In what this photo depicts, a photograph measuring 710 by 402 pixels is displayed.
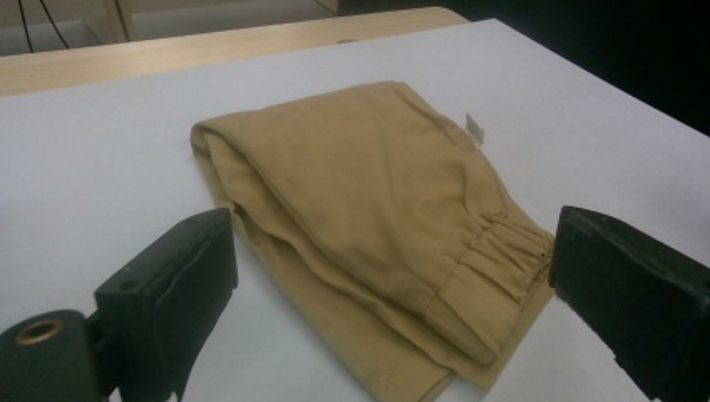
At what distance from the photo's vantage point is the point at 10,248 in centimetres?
18.8

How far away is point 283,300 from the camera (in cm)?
19.5

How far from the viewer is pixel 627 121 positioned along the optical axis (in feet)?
1.300

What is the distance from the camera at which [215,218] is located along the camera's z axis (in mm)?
86

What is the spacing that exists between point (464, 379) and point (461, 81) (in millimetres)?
312

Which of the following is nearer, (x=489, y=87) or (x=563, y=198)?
(x=563, y=198)

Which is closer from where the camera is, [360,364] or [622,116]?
[360,364]

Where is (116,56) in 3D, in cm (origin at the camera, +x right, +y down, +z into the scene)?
(-23.0, -14.0, 34.7)

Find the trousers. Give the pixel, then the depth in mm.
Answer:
[369, 193], 214 mm

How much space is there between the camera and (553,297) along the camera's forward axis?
0.227 metres

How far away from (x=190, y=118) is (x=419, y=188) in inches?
7.19

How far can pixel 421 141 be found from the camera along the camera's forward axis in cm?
27.3

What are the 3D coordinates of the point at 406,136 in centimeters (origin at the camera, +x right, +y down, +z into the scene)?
(3.8, -4.9, 27.8)

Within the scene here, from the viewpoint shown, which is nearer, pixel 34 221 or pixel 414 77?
pixel 34 221

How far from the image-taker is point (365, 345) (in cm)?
18.1

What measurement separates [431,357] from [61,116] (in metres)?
0.293

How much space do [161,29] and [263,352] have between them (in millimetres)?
1529

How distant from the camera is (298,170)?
0.224m
